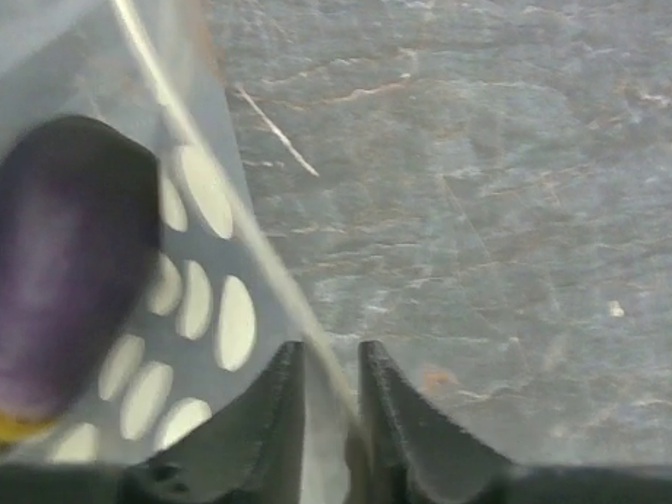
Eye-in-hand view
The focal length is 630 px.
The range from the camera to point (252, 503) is 61 millimeters.
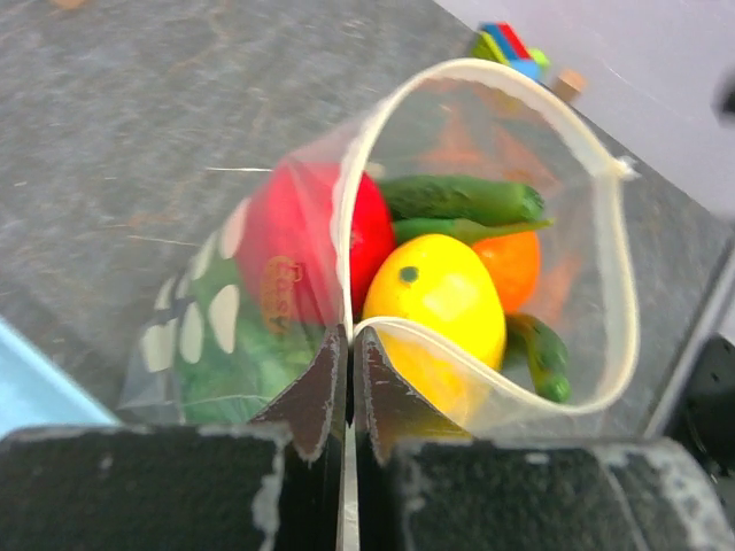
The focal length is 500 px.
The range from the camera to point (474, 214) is 185 millimeters.
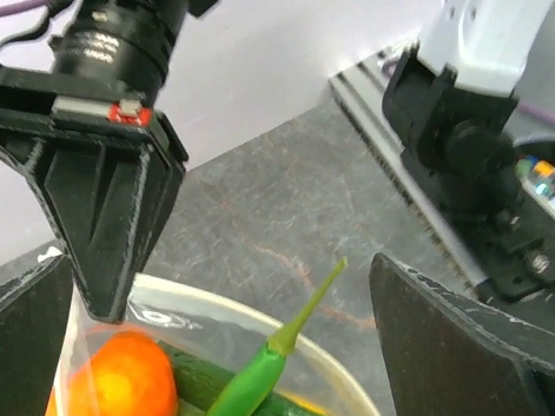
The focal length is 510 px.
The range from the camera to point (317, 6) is 642 millimeters.
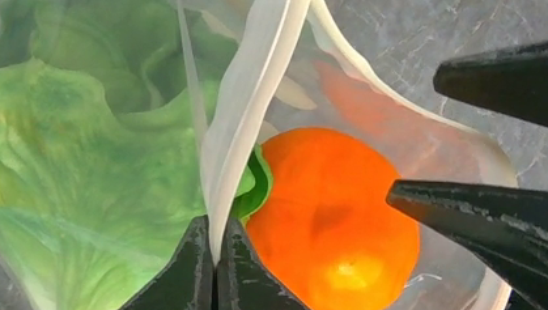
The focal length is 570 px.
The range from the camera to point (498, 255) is 162 millimeters.
